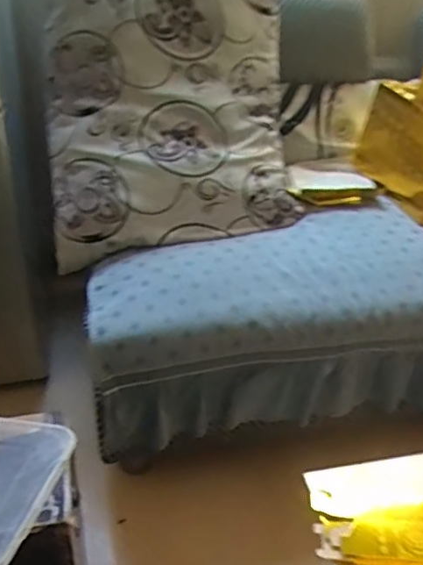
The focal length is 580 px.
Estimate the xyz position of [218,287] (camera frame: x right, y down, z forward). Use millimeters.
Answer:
(14, 10, 1121)

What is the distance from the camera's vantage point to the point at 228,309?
1091 millimetres

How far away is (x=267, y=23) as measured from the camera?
4.579 ft

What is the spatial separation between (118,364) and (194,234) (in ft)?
1.103

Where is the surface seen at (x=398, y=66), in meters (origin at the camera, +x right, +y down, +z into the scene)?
(0.539, -0.623, 1.664)

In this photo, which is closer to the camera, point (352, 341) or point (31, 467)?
point (31, 467)

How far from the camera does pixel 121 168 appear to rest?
1.236 m

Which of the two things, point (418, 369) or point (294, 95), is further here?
point (294, 95)

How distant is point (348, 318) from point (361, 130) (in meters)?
0.692

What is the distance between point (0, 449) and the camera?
72.0 centimetres

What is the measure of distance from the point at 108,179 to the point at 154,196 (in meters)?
0.118

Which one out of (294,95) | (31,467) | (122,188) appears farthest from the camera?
(294,95)

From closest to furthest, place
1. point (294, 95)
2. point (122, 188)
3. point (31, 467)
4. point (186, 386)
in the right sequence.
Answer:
1. point (31, 467)
2. point (186, 386)
3. point (122, 188)
4. point (294, 95)

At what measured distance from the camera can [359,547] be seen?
564 mm

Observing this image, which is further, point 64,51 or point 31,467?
point 64,51

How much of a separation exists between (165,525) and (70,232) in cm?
66.2

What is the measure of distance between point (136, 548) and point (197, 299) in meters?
0.572

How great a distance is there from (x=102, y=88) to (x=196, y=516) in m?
0.957

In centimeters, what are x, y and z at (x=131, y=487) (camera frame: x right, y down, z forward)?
(-17.5, 44.8, 126.8)

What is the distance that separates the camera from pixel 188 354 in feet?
3.568

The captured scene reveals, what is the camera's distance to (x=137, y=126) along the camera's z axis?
1.289 m

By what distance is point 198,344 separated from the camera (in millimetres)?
1078

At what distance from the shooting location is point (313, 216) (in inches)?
52.88
